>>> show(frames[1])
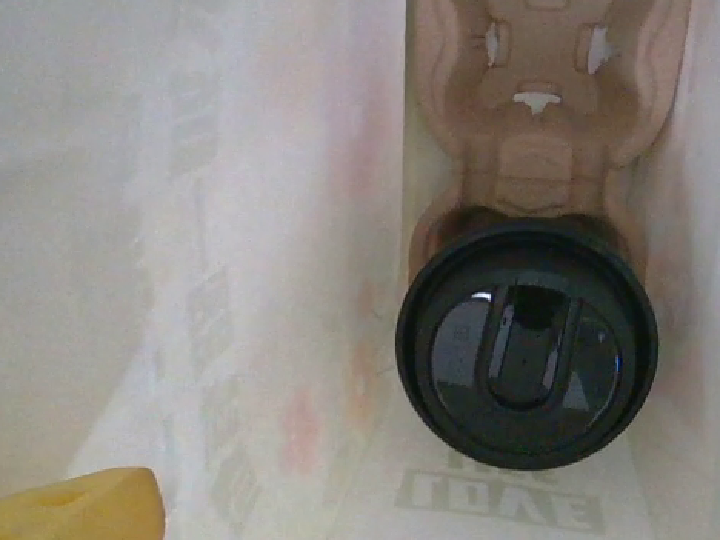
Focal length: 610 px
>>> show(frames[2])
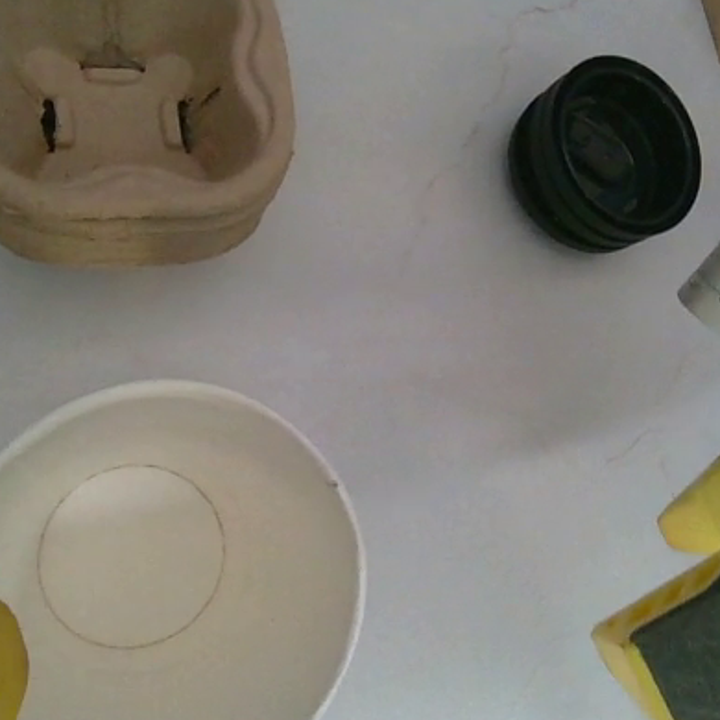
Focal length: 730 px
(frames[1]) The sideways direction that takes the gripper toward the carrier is right.
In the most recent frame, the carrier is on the left.
